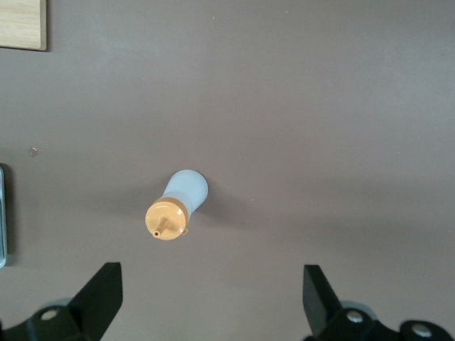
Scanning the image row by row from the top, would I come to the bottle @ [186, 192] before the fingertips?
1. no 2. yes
2.
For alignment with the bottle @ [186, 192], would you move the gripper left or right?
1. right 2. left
2.
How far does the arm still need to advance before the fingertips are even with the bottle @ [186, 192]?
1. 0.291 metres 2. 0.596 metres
1.
